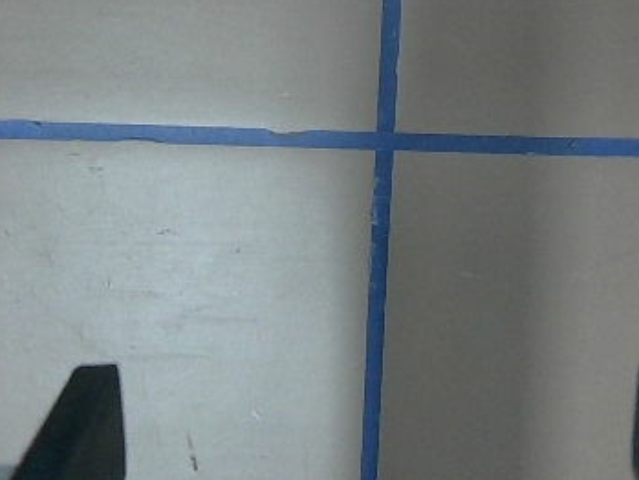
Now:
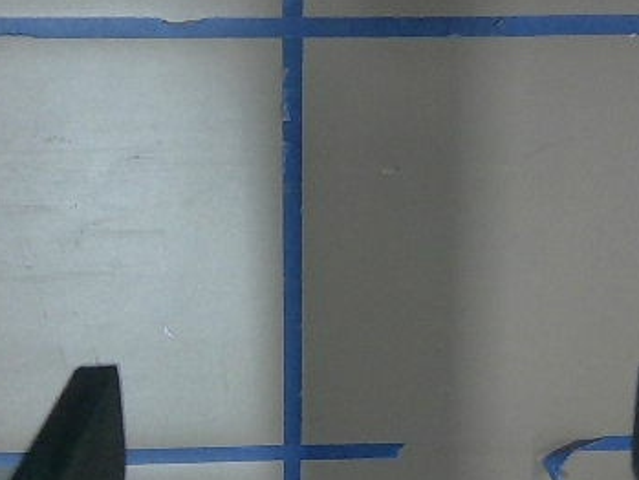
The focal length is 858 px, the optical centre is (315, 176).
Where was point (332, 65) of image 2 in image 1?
[419, 175]
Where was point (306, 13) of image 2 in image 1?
[397, 129]
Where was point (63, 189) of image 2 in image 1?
[170, 278]
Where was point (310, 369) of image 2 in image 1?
[386, 458]
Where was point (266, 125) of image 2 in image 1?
[356, 227]
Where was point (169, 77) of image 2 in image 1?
[272, 181]
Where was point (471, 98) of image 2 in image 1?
[546, 210]
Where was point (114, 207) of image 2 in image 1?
[215, 296]
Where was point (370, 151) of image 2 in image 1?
[451, 255]
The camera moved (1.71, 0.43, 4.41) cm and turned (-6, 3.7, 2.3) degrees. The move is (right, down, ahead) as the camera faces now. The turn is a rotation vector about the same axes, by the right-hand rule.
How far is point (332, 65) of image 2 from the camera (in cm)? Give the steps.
Match in image 1: (419, 175)
Lens distortion: small
Without the rotation = (419, 175) rotated by (6, -3.7, -2.3) degrees = (362, 82)
Parallax in x = 362 - 332 = 30 px
Pixels from centre = 362 - 315 = 47 px
Depth = (focal length * move right - pixels from centre * move ahead) / parallax = (858 * 1.71 - 47 * 4.41) / 30 = (1467.18 - 207.27) / 30 = 1259.91 / 30 = 42.0 cm
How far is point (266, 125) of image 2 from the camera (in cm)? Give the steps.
Match in image 1: (356, 227)
Lens distortion: small
Without the rotation = (356, 227) rotated by (6, -3.7, -2.3) degrees = (301, 136)
Parallax in x = 301 - 266 = 35 px
Pixels from centre = 301 - 315 = -14 px
Depth = (focal length * move right - pixels from centre * move ahead) / parallax = (858 * 1.71 - (-14) * 4.41) / 35 = (1467.18 - (-61.74)) / 35 = 1528.92 / 35 = 43.7 cm
